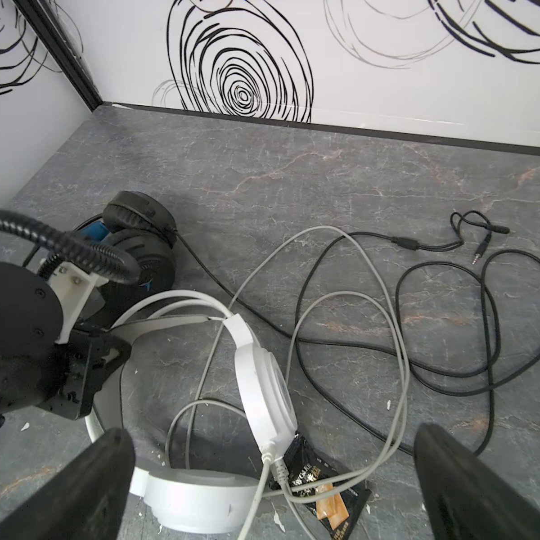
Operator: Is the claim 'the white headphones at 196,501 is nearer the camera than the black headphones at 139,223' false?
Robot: no
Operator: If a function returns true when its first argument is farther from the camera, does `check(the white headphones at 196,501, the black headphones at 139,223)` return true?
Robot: no
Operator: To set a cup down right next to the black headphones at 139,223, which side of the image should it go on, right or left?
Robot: left
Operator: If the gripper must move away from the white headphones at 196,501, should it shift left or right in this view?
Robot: right
